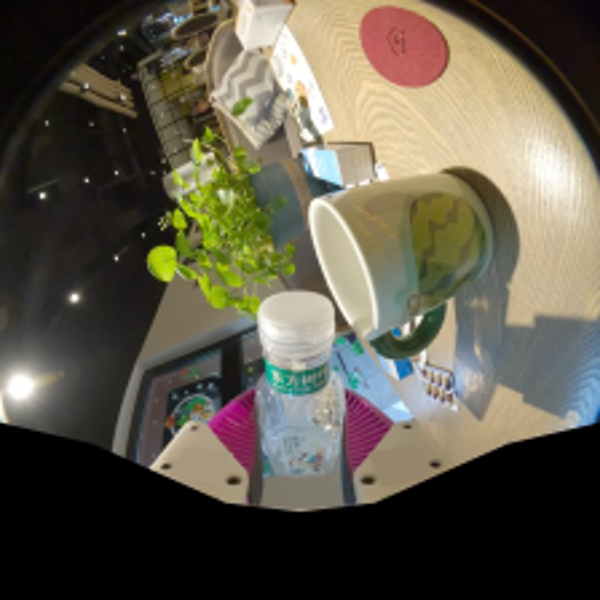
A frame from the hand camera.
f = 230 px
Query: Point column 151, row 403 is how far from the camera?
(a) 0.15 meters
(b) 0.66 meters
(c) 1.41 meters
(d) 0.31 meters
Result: (c) 1.41 meters
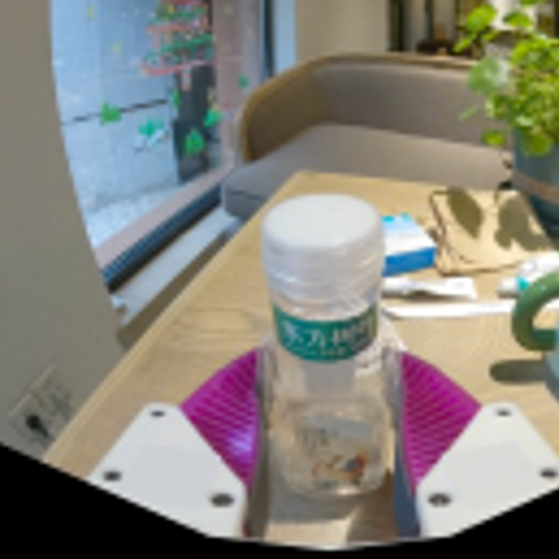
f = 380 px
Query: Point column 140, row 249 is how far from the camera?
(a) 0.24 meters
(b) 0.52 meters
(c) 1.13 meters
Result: (c) 1.13 meters
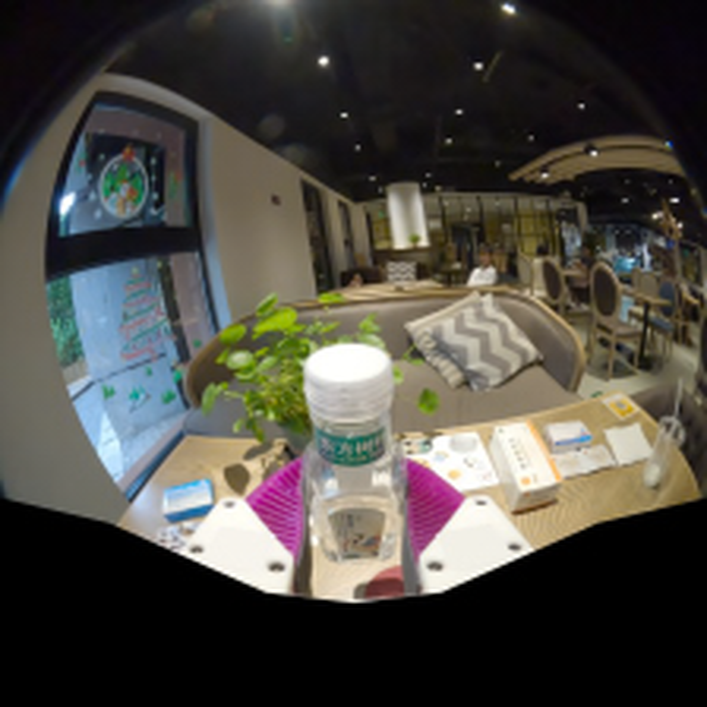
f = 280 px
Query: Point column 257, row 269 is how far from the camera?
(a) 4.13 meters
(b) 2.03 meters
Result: (b) 2.03 meters
